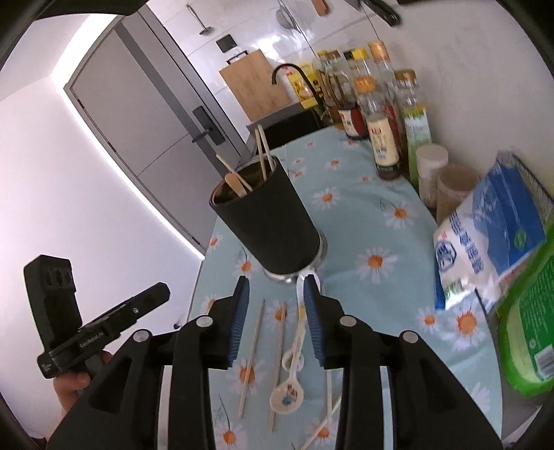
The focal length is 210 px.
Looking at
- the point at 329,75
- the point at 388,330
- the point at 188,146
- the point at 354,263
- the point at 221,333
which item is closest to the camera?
the point at 221,333

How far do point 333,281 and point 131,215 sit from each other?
161.2 centimetres

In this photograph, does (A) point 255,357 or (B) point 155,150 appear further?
(B) point 155,150

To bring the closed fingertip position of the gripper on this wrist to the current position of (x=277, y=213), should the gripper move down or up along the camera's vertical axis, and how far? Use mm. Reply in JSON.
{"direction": "up", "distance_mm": 58}

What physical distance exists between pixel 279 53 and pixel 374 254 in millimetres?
1090

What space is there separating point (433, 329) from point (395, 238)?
0.486 ft

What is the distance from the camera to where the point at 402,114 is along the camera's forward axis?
0.752ft

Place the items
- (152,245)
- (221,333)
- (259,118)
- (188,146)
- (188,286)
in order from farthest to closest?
(188,286), (152,245), (188,146), (259,118), (221,333)

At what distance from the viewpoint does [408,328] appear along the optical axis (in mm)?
192

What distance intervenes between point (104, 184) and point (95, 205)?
184mm

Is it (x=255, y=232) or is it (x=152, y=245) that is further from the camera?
(x=152, y=245)

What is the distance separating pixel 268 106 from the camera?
1.019 meters

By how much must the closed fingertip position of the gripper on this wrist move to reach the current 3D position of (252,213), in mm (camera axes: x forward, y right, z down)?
(125, -28, -56)

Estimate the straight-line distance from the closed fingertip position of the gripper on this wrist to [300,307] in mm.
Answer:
173

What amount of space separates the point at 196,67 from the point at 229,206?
1134 millimetres

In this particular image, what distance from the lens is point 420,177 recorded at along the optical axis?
25.5 centimetres

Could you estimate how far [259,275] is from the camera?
14.09 inches

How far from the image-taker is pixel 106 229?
1.130 m

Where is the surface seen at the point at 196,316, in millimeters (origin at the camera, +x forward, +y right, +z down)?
(356, -147, 161)

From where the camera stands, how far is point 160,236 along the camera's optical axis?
5.269 ft

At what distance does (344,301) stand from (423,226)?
0.167 meters

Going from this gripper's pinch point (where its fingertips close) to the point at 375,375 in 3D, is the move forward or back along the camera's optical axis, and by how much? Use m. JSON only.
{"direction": "back", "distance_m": 0.079}

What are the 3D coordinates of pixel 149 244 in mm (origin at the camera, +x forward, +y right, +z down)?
(1471, -992, 116)

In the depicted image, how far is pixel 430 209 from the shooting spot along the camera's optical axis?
27.7 cm

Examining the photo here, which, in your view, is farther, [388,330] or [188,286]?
[188,286]

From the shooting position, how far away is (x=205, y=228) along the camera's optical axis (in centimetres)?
174.1

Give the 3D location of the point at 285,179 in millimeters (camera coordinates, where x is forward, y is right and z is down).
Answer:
(271, 14, -65)
